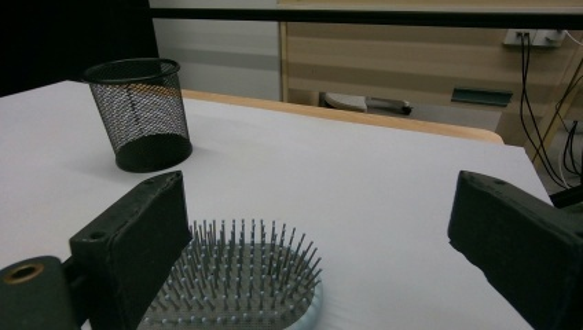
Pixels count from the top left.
In a depth map coloured red for near and blue for far, would the cup be bluer than the bristles?
yes
In which direction, leftward or rightward from the camera, would a sideways sweep of the cup bring it into contact with the bristles?
rightward
If two balls were rolled at equal speed straight from the camera, one to the cup and one to the bristles, which object would be hit later, the bristles or the cup?
the cup
If the cup were moved to the other side of the bristles, which way would it travel in the picture, left or right?
right
